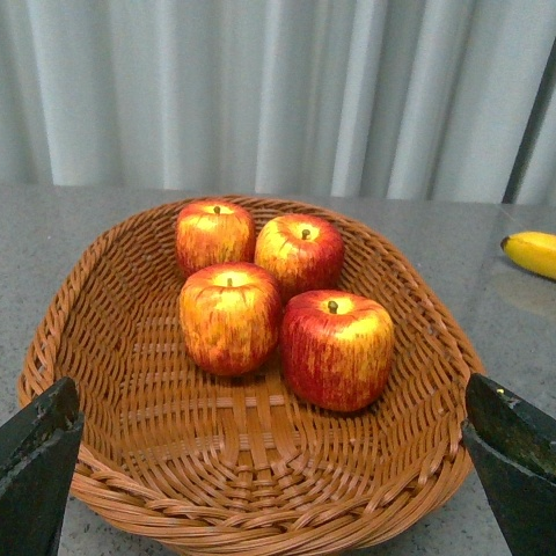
[request] Figure out the three-component gripper-frame offset to the apple basket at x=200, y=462. Tell me briefly.
[reply] Estimate: 2.0 cm left, 13.2 cm down and 8.5 cm forward.
